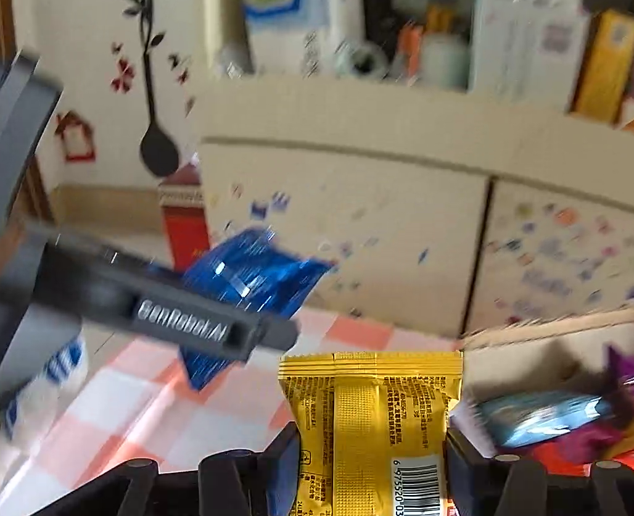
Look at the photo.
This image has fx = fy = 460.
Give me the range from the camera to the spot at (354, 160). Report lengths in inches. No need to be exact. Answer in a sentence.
The spot at (354, 160) has a depth from the camera of 14 in.
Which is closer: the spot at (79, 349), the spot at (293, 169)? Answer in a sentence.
Of the two, the spot at (79, 349) and the spot at (293, 169), the one nearest the camera is the spot at (79, 349).
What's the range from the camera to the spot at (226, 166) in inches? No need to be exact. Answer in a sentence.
Looking through the camera, the spot at (226, 166) is about 16 in away.
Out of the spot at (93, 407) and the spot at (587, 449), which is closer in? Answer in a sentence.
Of the spot at (93, 407) and the spot at (587, 449), the camera is closer to the spot at (587, 449).
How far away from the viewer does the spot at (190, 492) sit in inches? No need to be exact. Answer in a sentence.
Looking through the camera, the spot at (190, 492) is about 3 in away.
